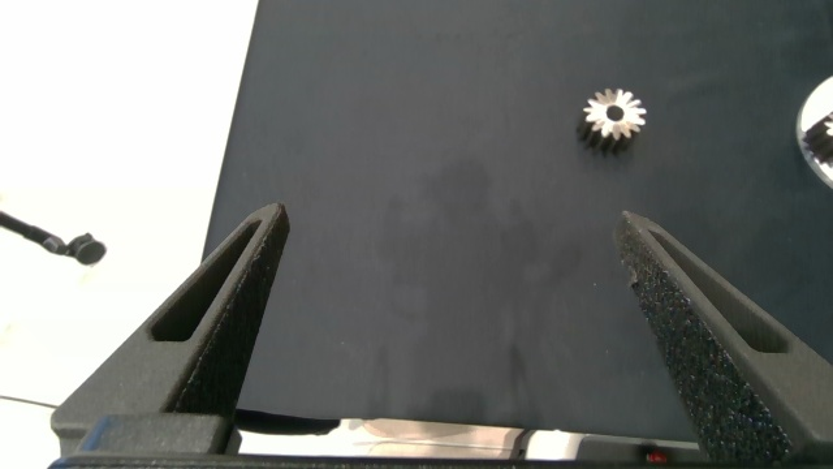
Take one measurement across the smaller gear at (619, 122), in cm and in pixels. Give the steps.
Real span ≈ 4.9 cm
Endpoints: (584, 111), (640, 129)
Apparent span = √((640 - 584)² + (129 - 111)²) = 59 px
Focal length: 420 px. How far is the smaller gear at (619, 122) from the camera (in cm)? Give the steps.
Depth = focal length × real span / apparent span = 420 × 4.9 / 59 = 34.9 cm
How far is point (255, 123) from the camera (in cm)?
43.6
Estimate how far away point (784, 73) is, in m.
0.40
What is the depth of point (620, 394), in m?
0.33
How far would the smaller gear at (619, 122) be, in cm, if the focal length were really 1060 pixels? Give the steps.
Depth = focal length × real span / apparent span = 1060 × 4.9 / 59 = 88.0 cm
